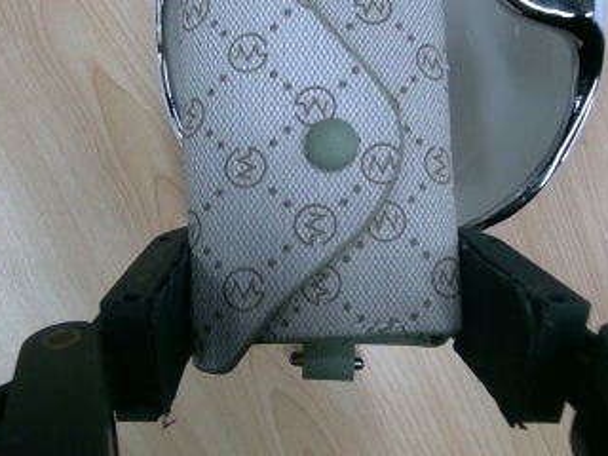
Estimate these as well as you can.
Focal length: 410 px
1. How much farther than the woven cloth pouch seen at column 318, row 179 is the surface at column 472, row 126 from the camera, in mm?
about 61 mm
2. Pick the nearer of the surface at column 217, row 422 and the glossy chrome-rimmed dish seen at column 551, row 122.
the glossy chrome-rimmed dish seen at column 551, row 122
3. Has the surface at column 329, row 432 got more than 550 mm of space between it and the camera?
nope
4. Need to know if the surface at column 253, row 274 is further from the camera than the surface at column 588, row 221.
nope
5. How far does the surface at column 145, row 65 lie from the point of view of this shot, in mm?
about 190 mm
